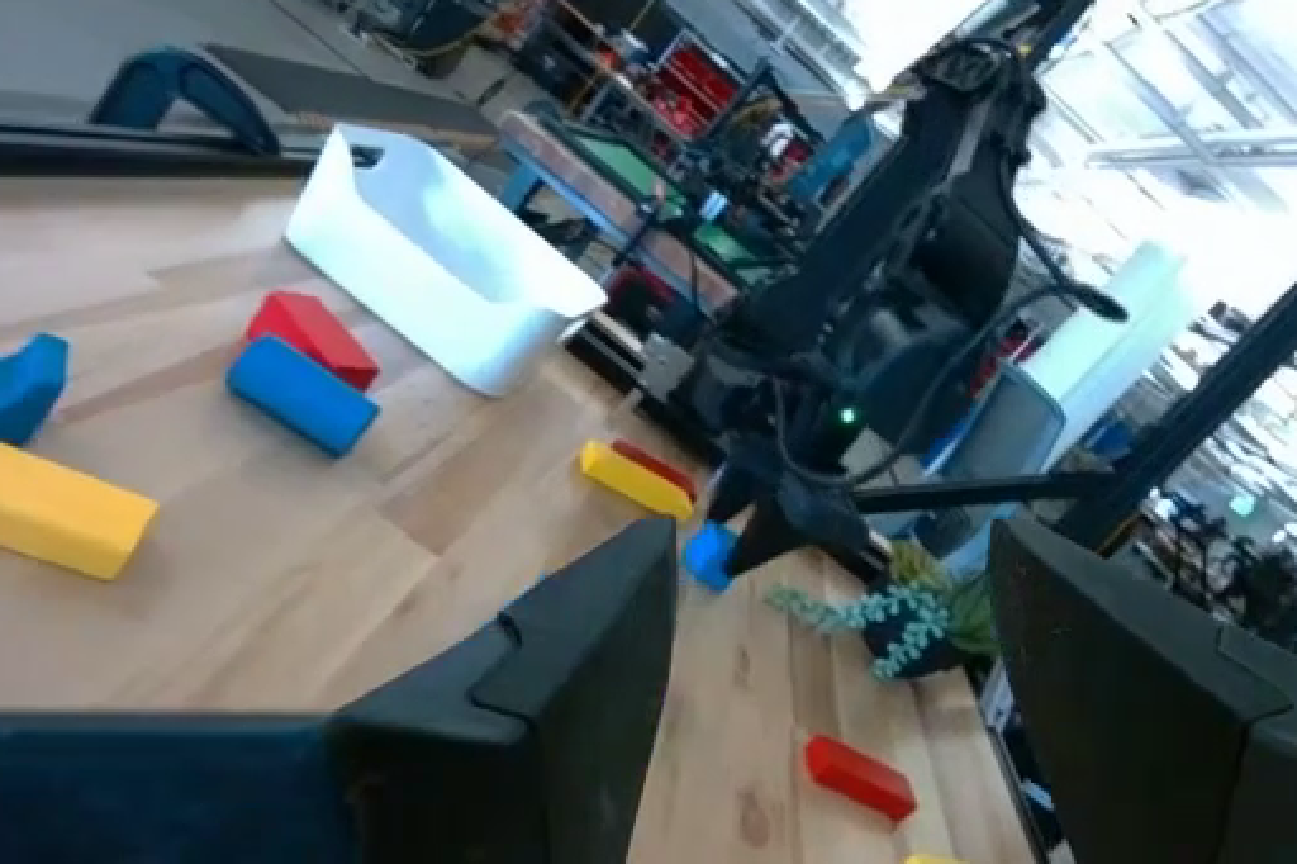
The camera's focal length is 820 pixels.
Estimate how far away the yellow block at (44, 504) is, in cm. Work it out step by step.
Actual size ≈ 2.9 cm
Edges: (26, 552), (58, 467)
Size in pixels = sqrt((58 - 26)^2 + (552 - 467)^2) = 91 px
Distance = focal length * actual size / size in pixels = 820 * 2.9 / 91 = 26.1 cm
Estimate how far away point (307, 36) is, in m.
3.97
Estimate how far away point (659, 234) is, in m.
1.90
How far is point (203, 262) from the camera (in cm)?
45.3
